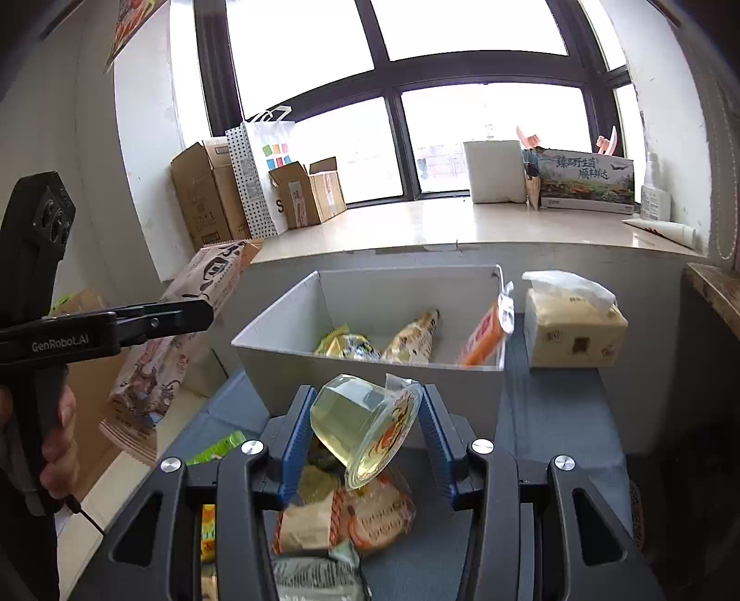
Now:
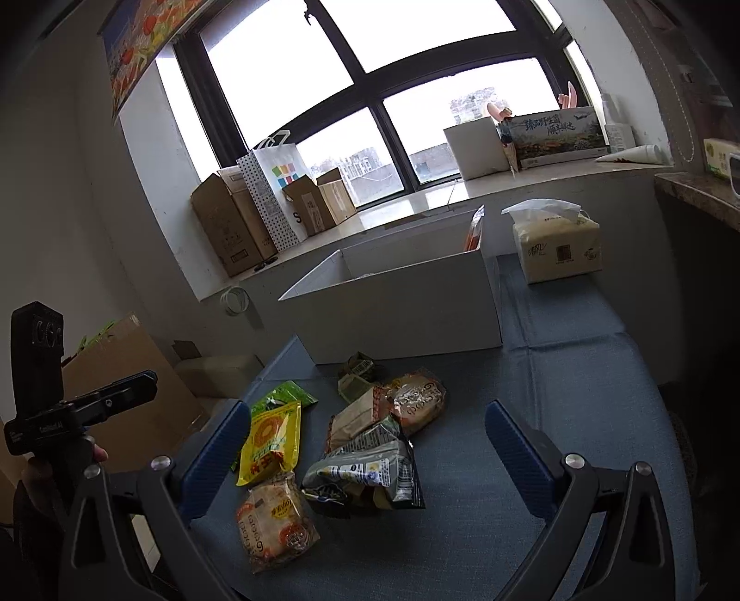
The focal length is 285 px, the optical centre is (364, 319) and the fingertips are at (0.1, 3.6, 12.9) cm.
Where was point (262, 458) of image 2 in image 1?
[209, 540]
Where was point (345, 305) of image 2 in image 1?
[311, 374]
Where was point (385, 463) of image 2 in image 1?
out of view
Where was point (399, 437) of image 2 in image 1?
[357, 578]
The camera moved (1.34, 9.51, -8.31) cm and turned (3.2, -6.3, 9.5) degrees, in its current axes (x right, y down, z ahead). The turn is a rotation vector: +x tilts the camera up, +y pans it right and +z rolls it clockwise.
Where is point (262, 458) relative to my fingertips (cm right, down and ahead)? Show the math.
Same point in image 1: (209, 540)
Lens distortion: too large to triangulate
Depth by eye ≈ 25.8 cm
Right of the camera ≈ -10.7 cm
Down from the camera ≈ 14.4 cm
Offset = (right, down, depth) - fingertips = (-10.7, 14.4, 25.8) - (0.1, 3.6, 12.9) = (-10.8, 10.8, 12.9) cm
Between the fingers? no
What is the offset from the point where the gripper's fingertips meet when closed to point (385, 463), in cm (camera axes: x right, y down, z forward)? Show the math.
Same point in image 1: out of view, so can't triangulate
Depth by eye ≈ 18.3 cm
Right of the camera ≈ 1.5 cm
Down from the camera ≈ 10.1 cm
Offset = (right, down, depth) - fingertips = (1.5, 10.1, 18.3) - (0.1, 3.6, 12.9) = (1.4, 6.5, 5.4) cm
Between the fingers? no
